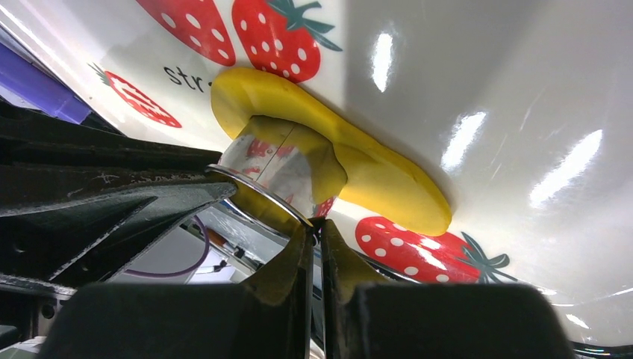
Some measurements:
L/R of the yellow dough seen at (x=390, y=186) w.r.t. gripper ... Right
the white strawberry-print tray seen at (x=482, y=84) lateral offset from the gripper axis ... Right by 3.9cm
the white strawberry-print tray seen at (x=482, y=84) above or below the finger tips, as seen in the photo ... Above
